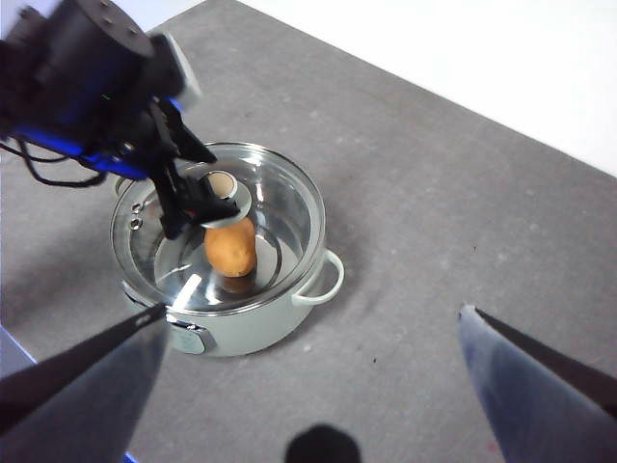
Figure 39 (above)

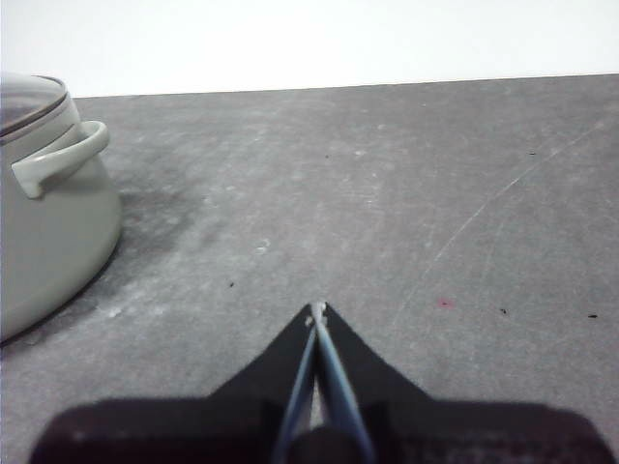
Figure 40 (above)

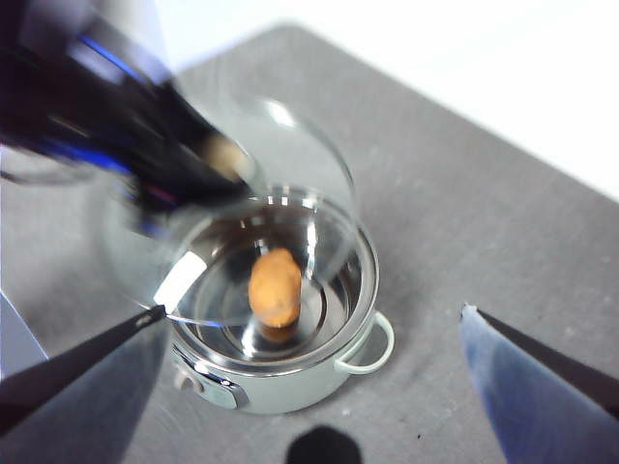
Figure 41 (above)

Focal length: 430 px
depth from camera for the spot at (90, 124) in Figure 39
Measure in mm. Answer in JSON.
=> {"value_mm": 316}
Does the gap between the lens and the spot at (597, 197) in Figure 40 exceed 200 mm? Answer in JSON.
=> {"value": true}
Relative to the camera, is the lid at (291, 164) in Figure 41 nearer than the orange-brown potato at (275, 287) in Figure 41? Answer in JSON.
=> {"value": false}
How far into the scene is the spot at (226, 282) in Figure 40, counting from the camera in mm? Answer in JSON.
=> {"value_mm": 343}
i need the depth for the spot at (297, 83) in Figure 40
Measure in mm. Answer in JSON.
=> {"value_mm": 780}
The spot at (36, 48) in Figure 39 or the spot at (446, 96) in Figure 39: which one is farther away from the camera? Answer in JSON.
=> {"value": "spot at (446, 96) in Figure 39"}
